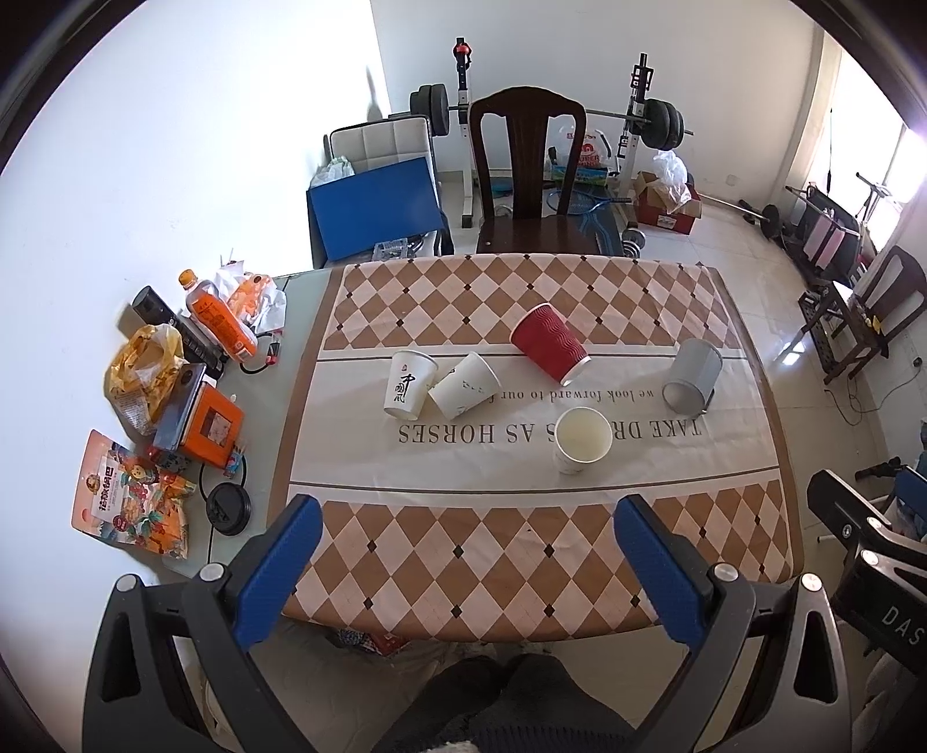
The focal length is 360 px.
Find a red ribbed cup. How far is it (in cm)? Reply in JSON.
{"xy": [550, 343], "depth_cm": 53.0}
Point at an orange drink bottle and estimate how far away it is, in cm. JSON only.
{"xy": [218, 320], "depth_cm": 53.2}
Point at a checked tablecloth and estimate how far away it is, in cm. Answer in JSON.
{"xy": [522, 550], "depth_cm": 45.1}
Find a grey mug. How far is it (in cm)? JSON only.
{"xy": [693, 377], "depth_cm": 46.9}
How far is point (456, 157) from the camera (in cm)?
213.2
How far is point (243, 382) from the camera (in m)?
0.626
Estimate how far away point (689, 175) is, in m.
1.794
